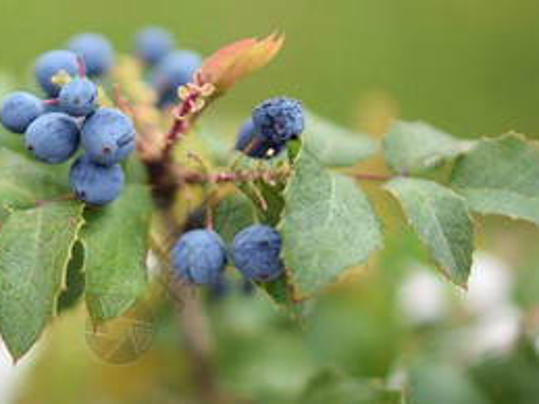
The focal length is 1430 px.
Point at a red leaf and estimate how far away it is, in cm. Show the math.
Pixel: (238, 61)
Edges: (200, 80), (281, 38)
Apparent span = sqrt((281 - 200)**2 + (80 - 38)**2) = 91 px
True span ~ 1.5 cm
Distance from the camera = focal length * true span / apparent span = 1430 * 1.5 / 91 = 23.6 cm
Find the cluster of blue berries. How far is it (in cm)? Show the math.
Pixel: (75, 119)
Edges: (55, 51), (100, 205)
Apparent span = sqrt((100 - 55)**2 + (205 - 51)**2) = 160 px
True span ~ 2.6 cm
Distance from the camera = focal length * true span / apparent span = 1430 * 2.6 / 160 = 23.2 cm
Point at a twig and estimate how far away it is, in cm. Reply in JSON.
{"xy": [200, 361], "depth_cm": 30.7}
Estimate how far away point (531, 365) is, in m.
0.31
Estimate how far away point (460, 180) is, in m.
0.25
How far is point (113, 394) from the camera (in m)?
0.38
